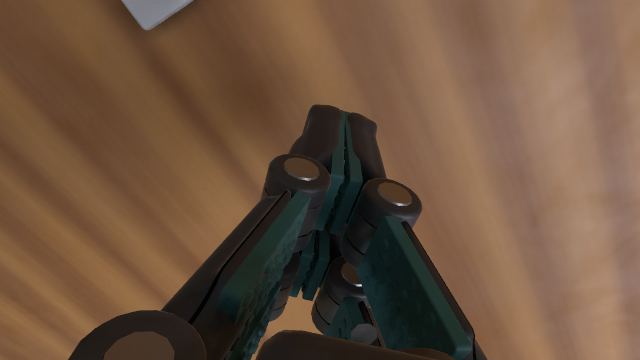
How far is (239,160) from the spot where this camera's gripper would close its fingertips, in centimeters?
7.6

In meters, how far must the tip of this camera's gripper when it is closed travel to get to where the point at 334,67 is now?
0.063

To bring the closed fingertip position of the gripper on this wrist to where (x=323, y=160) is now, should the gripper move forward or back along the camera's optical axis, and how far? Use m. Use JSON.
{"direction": "back", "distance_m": 0.032}

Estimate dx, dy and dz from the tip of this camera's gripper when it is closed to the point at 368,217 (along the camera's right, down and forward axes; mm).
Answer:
(11, 6, -43)

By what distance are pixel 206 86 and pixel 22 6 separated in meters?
0.081

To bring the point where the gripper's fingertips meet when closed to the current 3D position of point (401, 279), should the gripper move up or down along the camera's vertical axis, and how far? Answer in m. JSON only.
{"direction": "down", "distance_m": 0.018}

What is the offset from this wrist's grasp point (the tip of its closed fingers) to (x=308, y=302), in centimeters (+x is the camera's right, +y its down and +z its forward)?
(-0.9, 8.0, 11.9)

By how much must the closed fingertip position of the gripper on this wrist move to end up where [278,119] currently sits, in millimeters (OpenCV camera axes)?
(-22, -33, 47)

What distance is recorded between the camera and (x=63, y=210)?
22.0cm

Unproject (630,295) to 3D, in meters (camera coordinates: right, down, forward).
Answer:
(0.197, 0.073, 0.238)

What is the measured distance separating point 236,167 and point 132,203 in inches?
2.69

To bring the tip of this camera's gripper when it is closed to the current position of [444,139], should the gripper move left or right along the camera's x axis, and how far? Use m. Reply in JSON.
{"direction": "right", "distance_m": 0.060}

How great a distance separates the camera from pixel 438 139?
18.5cm

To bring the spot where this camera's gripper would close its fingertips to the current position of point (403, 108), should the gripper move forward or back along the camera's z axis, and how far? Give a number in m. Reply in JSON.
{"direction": "forward", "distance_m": 0.041}

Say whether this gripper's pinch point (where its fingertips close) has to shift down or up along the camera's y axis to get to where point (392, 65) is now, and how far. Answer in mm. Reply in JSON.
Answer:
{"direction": "up", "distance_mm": 54}

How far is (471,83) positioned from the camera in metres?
0.170

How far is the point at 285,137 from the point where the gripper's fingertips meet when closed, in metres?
0.061

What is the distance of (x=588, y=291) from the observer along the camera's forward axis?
238 millimetres

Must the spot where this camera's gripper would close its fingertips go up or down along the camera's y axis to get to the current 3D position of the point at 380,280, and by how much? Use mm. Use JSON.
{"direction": "down", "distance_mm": 20}

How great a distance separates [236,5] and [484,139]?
130mm
